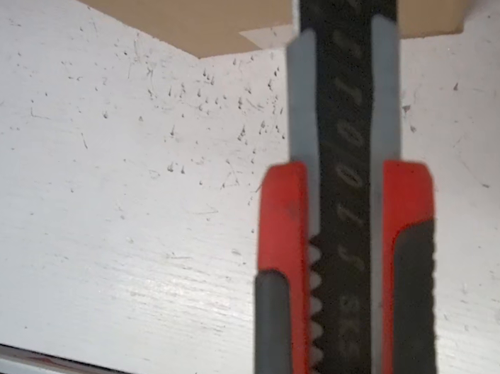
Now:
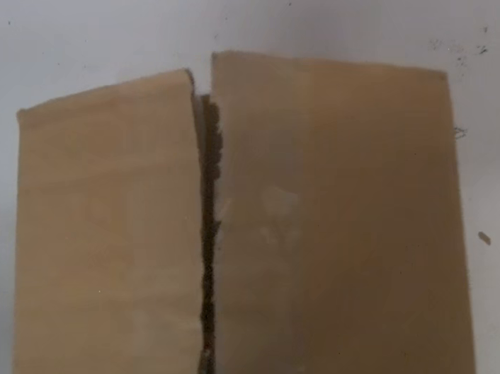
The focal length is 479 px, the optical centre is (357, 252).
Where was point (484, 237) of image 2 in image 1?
out of view
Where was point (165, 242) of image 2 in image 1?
out of view
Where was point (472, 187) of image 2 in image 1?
out of view
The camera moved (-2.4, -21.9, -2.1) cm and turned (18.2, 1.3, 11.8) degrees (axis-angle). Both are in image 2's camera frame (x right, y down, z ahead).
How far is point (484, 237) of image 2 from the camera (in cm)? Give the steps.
In image 1: out of view, so can't triangulate
Depth ~ 29.4 cm
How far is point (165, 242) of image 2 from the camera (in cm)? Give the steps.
In image 1: out of view, so can't triangulate
Depth ~ 13.0 cm
